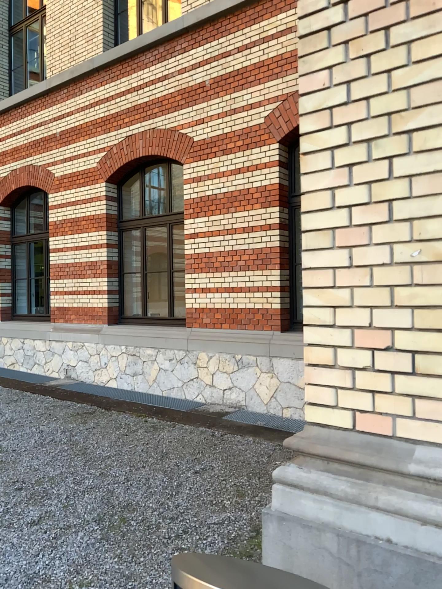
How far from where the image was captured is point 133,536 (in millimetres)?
3074

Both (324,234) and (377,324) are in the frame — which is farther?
(324,234)

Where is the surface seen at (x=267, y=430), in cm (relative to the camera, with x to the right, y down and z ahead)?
(47, 142, 484)

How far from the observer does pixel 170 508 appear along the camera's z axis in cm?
343

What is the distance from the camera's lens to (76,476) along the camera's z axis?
4.03 meters

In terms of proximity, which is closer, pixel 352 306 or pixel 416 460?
pixel 416 460

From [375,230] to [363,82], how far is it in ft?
1.62

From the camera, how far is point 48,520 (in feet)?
10.9

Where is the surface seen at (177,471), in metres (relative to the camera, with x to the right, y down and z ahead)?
(-0.36, 1.55, 4.09)

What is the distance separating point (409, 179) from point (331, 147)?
303mm

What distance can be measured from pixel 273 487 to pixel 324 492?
20cm

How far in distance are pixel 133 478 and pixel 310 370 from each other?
2.74 meters

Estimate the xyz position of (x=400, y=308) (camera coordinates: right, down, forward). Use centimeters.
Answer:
(58, 7, 155)

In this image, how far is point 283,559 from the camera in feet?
5.48

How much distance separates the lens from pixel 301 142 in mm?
1782

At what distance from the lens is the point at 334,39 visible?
5.52ft

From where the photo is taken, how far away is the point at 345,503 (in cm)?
157

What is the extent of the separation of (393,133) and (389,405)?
879mm

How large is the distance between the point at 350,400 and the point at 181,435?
11.8 ft

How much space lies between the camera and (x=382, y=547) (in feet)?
4.85

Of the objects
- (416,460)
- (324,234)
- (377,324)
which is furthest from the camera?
(324,234)

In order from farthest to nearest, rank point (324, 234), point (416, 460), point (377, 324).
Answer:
point (324, 234) > point (377, 324) > point (416, 460)
